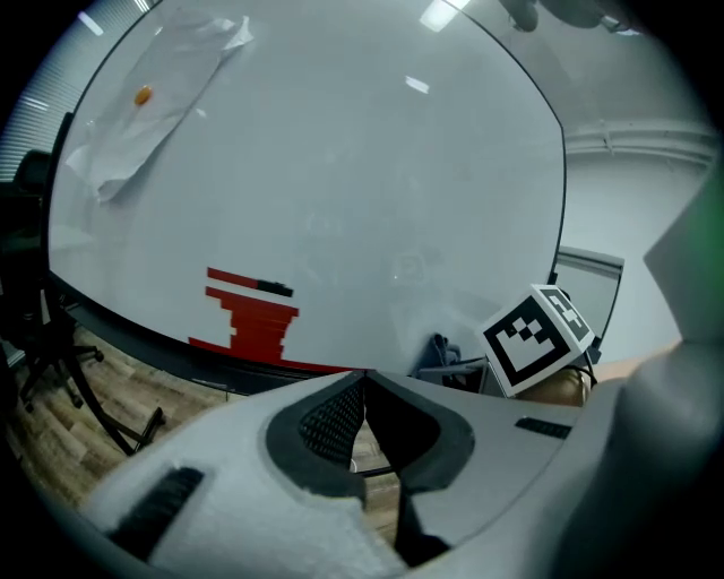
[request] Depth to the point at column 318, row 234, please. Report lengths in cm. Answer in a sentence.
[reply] I'd estimate 16.3 cm.
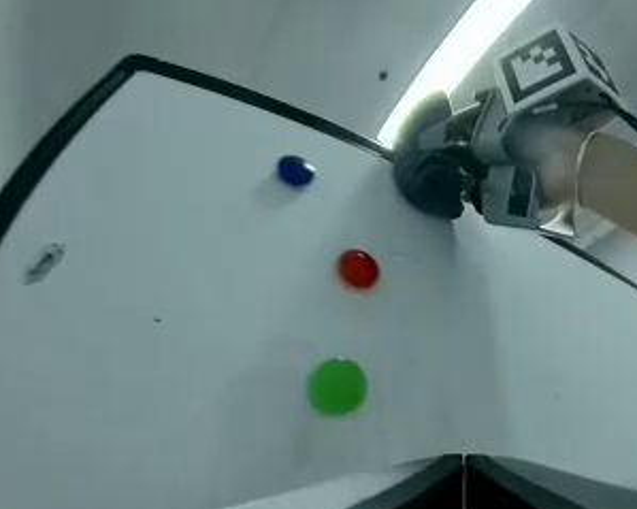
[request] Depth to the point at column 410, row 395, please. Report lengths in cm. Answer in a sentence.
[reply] I'd estimate 16.2 cm.
